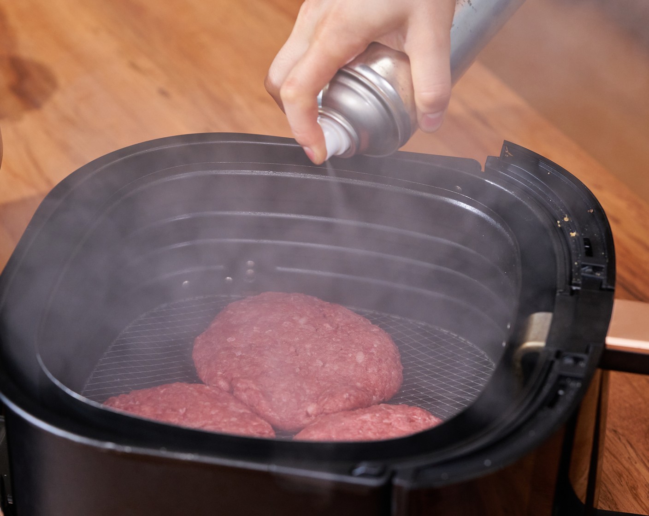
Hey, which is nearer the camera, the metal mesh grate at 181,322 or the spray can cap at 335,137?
the spray can cap

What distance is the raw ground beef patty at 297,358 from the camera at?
550 millimeters

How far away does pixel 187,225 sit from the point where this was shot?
572 millimeters

